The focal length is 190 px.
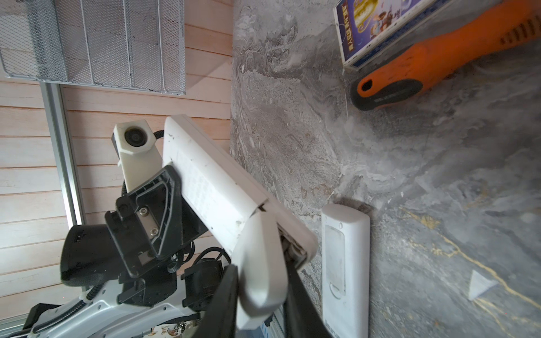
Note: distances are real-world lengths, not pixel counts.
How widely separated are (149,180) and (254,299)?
12.9 centimetres

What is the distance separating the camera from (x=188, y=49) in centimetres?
55.4

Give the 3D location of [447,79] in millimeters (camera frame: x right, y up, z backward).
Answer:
(123, 53, -123)

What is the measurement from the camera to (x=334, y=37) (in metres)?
0.203

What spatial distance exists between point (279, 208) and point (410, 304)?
0.464 ft

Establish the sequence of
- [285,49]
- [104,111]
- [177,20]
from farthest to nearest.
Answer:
[104,111], [177,20], [285,49]

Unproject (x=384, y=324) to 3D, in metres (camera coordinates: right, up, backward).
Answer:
(0.113, -0.131, -0.167)

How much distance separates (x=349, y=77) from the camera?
0.190m

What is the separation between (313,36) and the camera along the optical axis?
23.3 centimetres

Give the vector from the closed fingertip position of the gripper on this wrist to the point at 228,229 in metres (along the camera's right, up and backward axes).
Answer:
(-0.017, 0.014, -0.022)

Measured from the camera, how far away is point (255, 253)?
8.3cm

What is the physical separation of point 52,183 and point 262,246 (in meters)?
0.702

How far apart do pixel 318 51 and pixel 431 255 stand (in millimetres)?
216

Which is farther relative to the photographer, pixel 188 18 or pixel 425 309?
pixel 188 18

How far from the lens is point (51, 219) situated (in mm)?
528

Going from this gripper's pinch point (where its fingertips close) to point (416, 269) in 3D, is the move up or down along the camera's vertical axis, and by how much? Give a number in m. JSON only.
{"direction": "down", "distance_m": 0.023}

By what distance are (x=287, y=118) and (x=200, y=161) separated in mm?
205

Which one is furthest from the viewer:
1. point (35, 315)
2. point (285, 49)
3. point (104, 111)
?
point (104, 111)

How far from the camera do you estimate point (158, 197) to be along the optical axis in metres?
0.171

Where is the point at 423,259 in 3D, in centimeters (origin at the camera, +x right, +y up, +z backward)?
(12.2, -6.4, -13.8)

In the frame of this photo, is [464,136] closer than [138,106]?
Yes

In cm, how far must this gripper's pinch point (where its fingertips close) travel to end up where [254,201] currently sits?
3.4

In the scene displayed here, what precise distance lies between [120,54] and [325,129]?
46.4 cm

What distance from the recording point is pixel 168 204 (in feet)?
0.495

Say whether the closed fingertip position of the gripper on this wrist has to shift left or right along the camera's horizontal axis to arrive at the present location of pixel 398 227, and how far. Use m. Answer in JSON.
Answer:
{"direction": "right", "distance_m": 0.116}

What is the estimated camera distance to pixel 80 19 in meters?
0.436

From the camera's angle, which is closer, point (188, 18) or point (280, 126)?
point (280, 126)
